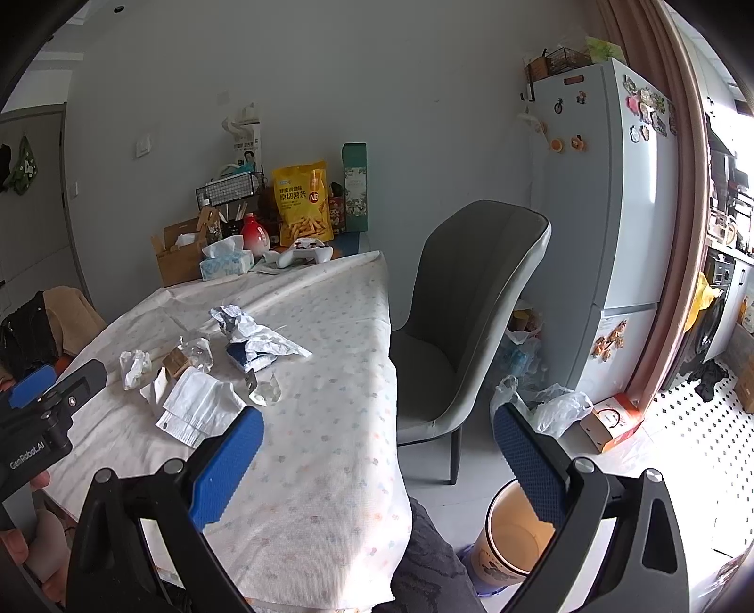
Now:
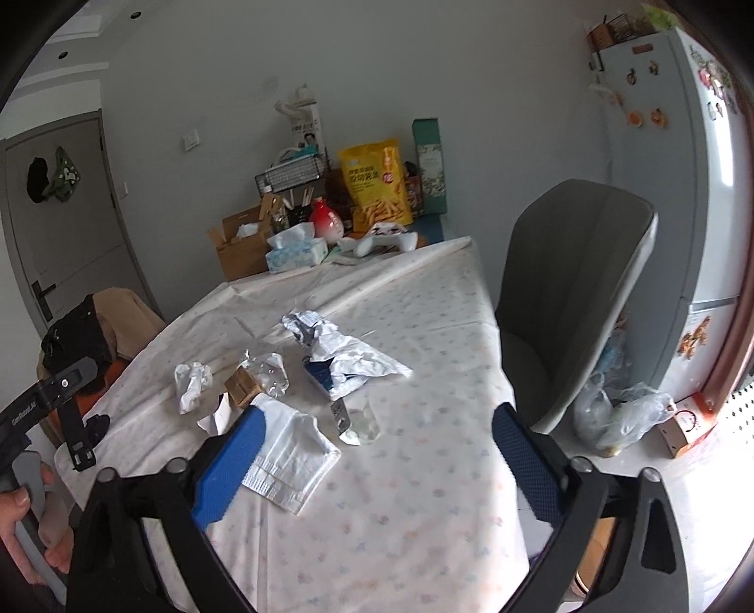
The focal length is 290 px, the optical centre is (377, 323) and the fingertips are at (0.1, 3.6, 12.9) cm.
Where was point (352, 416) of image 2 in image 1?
[261, 384]
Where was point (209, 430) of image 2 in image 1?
[149, 396]
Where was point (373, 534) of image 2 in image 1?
[274, 469]
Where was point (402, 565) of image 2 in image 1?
[295, 492]
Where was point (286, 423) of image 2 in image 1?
[209, 389]
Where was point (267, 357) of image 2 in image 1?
[197, 341]
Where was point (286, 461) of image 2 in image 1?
[208, 418]
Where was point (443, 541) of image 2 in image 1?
[327, 473]
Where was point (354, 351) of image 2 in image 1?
[265, 335]
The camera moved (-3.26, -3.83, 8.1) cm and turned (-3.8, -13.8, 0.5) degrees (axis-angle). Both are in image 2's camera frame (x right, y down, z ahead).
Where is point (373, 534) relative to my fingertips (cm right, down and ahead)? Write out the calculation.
In image 1: (274, 469)
Lens distortion: too large to triangulate
Depth ≈ 17.4 cm
Right of the camera ≈ -0.3 cm
Down from the camera ≈ 15.8 cm
Offset = (right, down, depth) − fingertips = (-0.3, 15.8, 17.4) − (0.1, 3.6, 12.9) = (-0.4, 12.2, 4.5) cm
Between the fingers? no
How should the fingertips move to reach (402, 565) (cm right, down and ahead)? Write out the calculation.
In image 1: (295, 492)
Lens distortion: too large to triangulate
Depth ≈ 14.8 cm
Right of the camera ≈ 1.8 cm
Down from the camera ≈ 16.8 cm
Offset = (right, down, depth) − fingertips = (1.8, 16.8, 14.8) − (0.1, 3.6, 12.9) = (1.7, 13.2, 1.9) cm
Between the fingers? no
